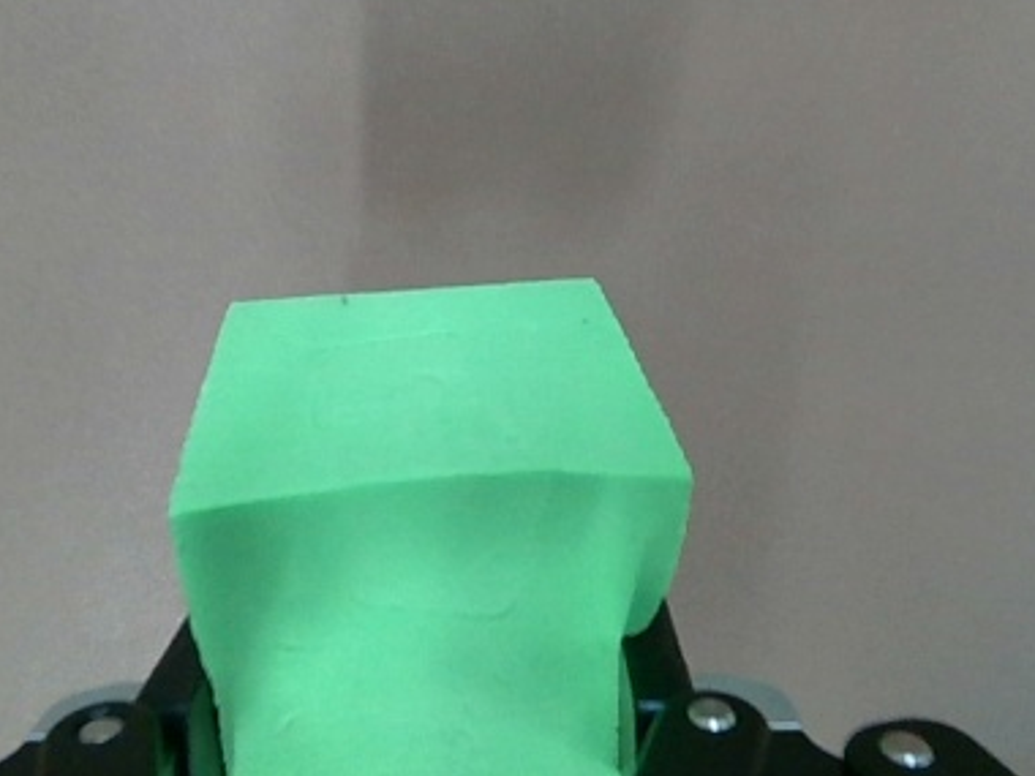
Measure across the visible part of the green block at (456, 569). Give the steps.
Actual span ≈ 5.8 cm
Endpoints: (190, 603), (679, 542)
Span in the image = √((679 − 190)² + (603 − 542)²) = 493 px
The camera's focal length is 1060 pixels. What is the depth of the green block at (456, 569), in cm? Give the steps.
Depth = focal length × actual span / span in the image = 1060 × 5.8 / 493 = 12.5 cm
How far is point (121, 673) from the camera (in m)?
0.28
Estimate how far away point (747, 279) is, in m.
0.27
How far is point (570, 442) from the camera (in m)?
0.13
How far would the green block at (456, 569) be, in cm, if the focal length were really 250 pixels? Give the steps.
Depth = focal length × actual span / span in the image = 250 × 5.8 / 493 = 2.9 cm
